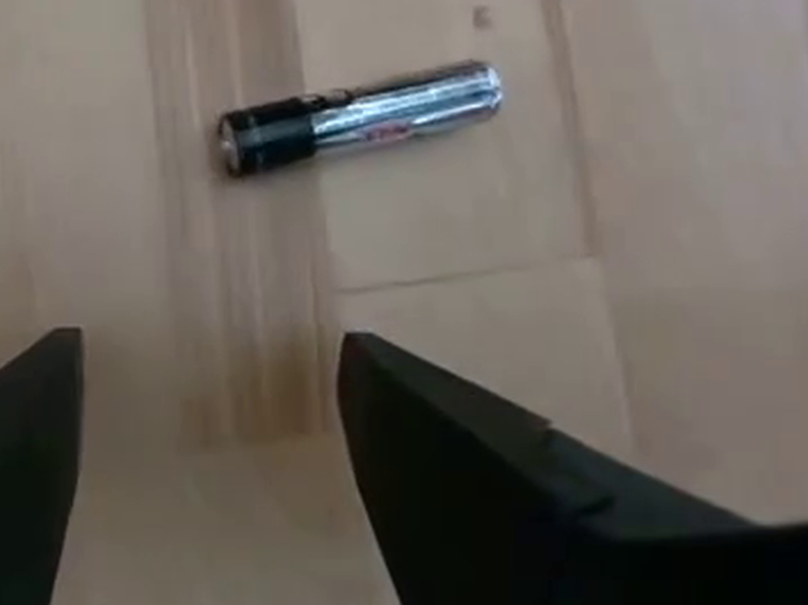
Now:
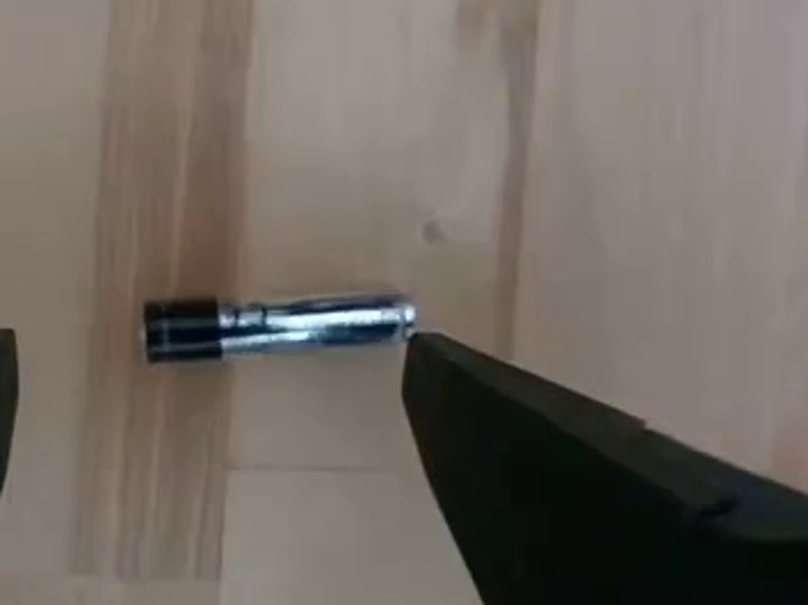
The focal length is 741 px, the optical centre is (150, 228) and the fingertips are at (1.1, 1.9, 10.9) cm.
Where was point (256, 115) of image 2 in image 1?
out of view
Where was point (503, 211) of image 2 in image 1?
out of view
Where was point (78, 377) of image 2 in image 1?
[157, 213]
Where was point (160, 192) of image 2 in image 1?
[210, 12]
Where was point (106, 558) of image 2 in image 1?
[223, 420]
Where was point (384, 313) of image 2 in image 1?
[474, 85]
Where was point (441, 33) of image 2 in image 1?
out of view
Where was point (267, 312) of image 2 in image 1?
[356, 98]
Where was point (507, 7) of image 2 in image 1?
out of view
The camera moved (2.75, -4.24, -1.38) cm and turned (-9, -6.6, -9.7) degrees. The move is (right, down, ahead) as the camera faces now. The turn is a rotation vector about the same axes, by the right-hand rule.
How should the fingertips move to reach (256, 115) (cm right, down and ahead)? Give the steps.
Match in image 1: out of view, so can't triangulate
Depth ≈ 11.9 cm
Right of the camera = (x − centre x) × depth ÷ focal length = (256 − 150) × 11.9 ÷ 741 = 1.7 cm
Down from the camera = (y − centre y) × depth ÷ focal length = (115 − 228) × 11.9 ÷ 741 = -1.8 cm
From the fingertips = (right, down, depth) − fingertips = (1.7, -1.8, 11.9) − (1.1, 1.9, 10.9) = (0.6, -3.7, 1.0) cm
Between the fingers? no
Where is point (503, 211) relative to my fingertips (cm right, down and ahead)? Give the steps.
Match in image 1: out of view, so can't triangulate
Depth ≈ 12.0 cm
Right of the camera = (x − centre x) × depth ÷ focal length = (503 − 150) × 12.0 ÷ 741 = 5.7 cm
Down from the camera = (y − centre y) × depth ÷ focal length = (211 − 228) × 12.0 ÷ 741 = -0.3 cm
From the fingertips = (right, down, depth) − fingertips = (5.7, -0.3, 12.0) − (1.1, 1.9, 10.9) = (4.6, -2.2, 1.1) cm
Between the fingers? no
